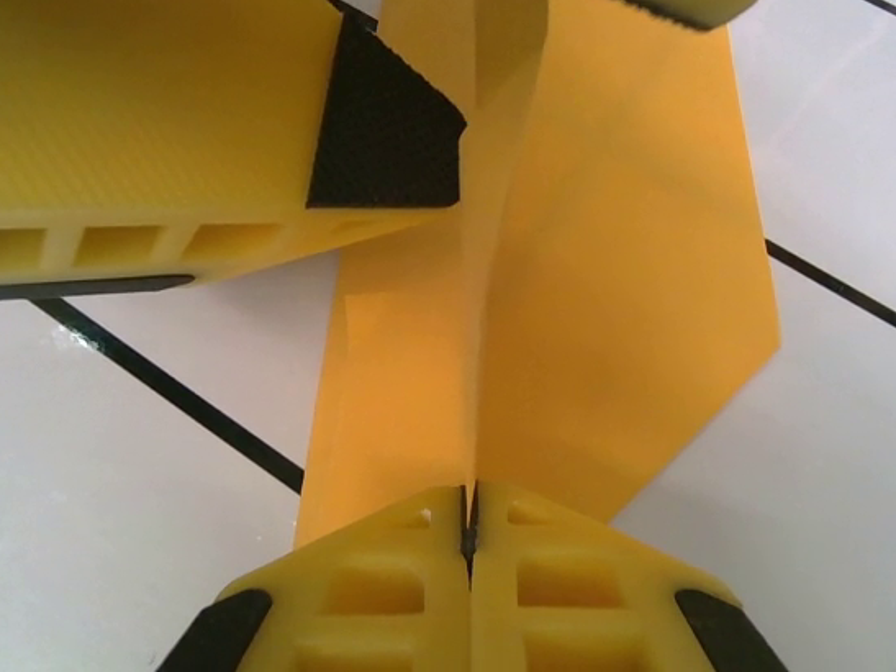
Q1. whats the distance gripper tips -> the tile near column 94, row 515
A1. 69 millimetres

